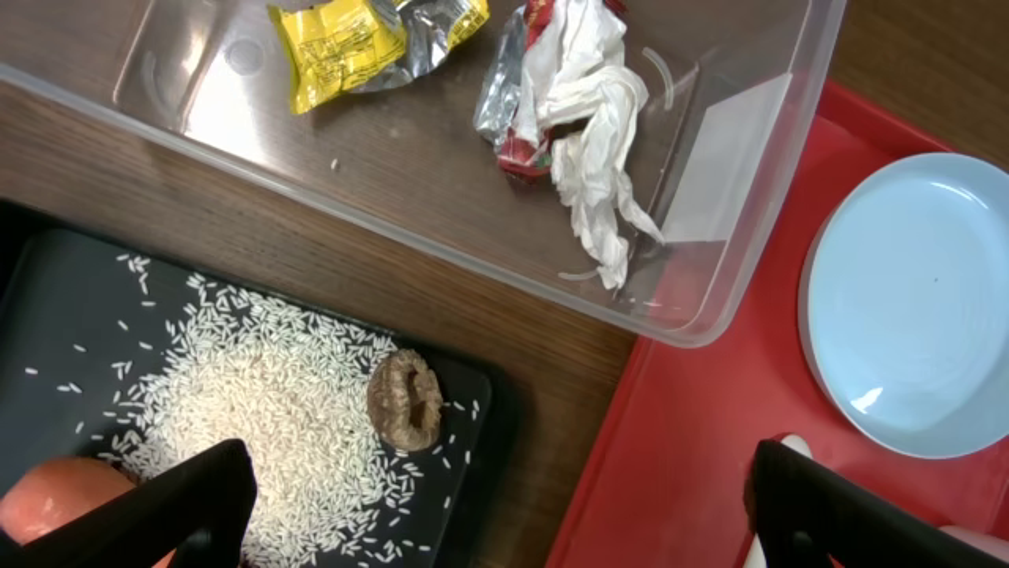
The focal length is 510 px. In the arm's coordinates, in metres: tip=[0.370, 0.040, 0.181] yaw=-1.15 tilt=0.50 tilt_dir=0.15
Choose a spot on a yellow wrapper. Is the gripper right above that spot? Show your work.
Yellow wrapper: at (341, 37)
Where the gripper would land: (453, 353)
Gap right in the image ≈ -0.058 m
Gap up in the image ≈ 0.160 m
Image right, in the arm's axes = (cos(yaw), sin(yaw)) = (cos(-1.15), sin(-1.15)) = (0.408, -0.913)
Image up, in the arm's axes = (-sin(yaw), cos(yaw)) = (0.913, 0.408)
Move = gap right × image right + gap up × image up = -0.058 × (0.408, -0.913) + 0.160 × (0.913, 0.408) = (0.122, 0.118) m
Goal = tip + move = (0.370, 0.040) + (0.122, 0.118) = (0.492, 0.158) m
Distance to move = √(0.122² + 0.118²) = 0.170 m
Lined up (within 0.02 m)? 0.170 ≥ 0.02, so no
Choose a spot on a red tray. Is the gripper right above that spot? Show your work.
Red tray: at (710, 399)
Where the gripper would land: (453, 353)
Gap right in the image ≈ 0.154 m
Gap up in the image ≈ -0.030 m
Image right, in the arm's axes = (cos(yaw), sin(yaw)) = (cos(-1.15), sin(-1.15)) = (0.408, -0.913)
Image up, in the arm's axes = (-sin(yaw), cos(yaw)) = (0.913, 0.408)
Move = gap right × image right + gap up × image up = 0.154 × (0.408, -0.913) + (-0.030) × (0.913, 0.408) = (0.035, -0.153) m
Goal = tip + move = (0.370, 0.040) + (0.035, -0.153) = (0.405, -0.113) m
Distance to move = √(0.035² + (-0.153)²) = 0.157 m
Lined up (within 0.02 m)? 0.157 ≥ 0.02, so no
